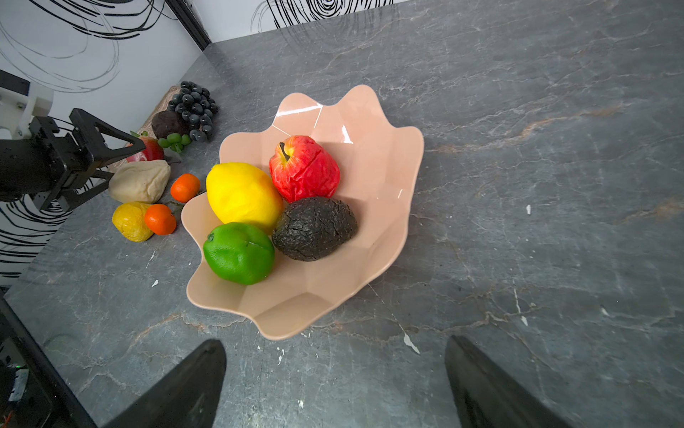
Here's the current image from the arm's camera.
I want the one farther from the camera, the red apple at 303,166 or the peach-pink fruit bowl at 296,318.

The red apple

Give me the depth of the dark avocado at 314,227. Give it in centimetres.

Approximately 20.9 centimetres

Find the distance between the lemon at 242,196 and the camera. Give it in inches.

Approximately 9.1 inches

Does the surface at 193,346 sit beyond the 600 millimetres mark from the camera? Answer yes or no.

No

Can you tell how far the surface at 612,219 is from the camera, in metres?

Approximately 0.187 metres

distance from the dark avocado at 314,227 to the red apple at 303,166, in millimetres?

Approximately 60 millimetres

